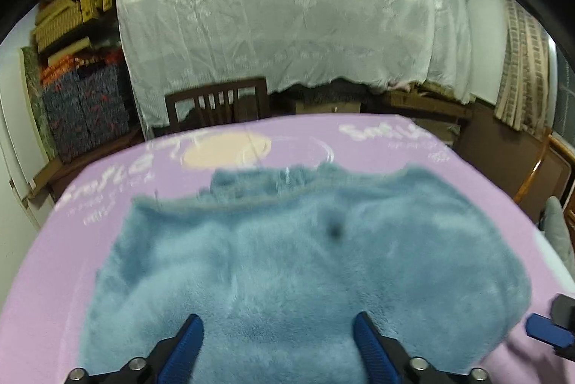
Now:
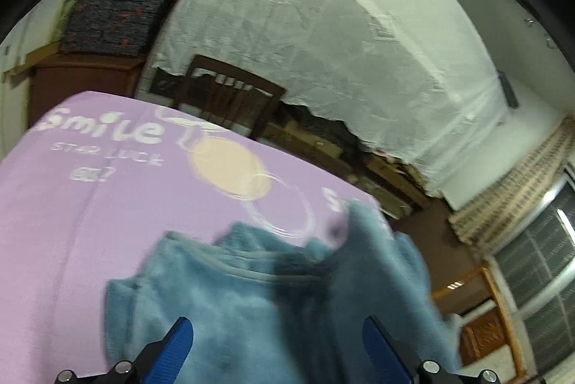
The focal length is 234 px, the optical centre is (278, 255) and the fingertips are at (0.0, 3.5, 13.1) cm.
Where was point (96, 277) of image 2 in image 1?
[92, 277]
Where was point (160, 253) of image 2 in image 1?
[124, 221]
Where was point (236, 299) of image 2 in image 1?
[220, 235]
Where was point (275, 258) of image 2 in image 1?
[264, 180]
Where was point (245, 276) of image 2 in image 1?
[228, 206]
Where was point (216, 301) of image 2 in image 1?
[194, 245]
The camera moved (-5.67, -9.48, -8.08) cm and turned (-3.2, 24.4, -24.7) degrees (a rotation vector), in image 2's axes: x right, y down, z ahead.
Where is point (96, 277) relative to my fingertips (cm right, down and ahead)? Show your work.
Same point in image 1: (92, 277)
Lens distortion: too large to triangulate
Depth ~ 16.8 cm
Right of the camera ~ -16.9 cm
Down from the camera ~ 2.1 cm
Offset = (right, down, depth) - fingertips = (-16.9, 2.1, 16.8) - (0.0, 3.5, 13.1) = (-16.9, -1.4, 3.7) cm
Would the fingertips close on that exact spot? no
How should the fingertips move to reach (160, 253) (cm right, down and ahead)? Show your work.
Same point in image 1: (124, 221)
Lens distortion: too large to triangulate
Depth ~ 17.6 cm
Right of the camera ~ -9.8 cm
Down from the camera ~ -0.2 cm
Offset = (right, down, depth) - fingertips = (-9.8, -0.2, 17.6) - (0.0, 3.5, 13.1) = (-9.8, -3.7, 4.5) cm
Would the fingertips close on that exact spot? no
